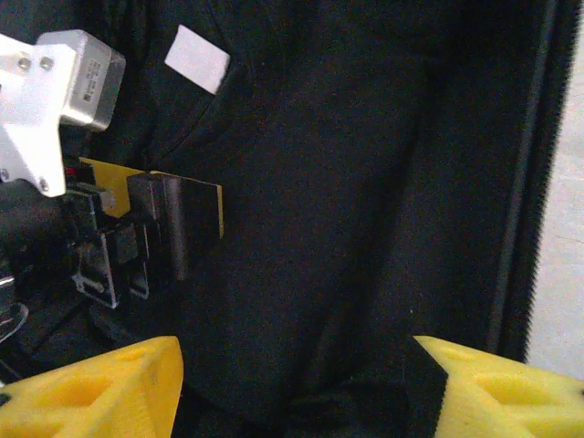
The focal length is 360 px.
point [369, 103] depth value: 21cm.
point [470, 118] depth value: 20cm.
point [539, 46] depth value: 12cm.
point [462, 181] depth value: 20cm.
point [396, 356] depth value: 20cm.
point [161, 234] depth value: 19cm.
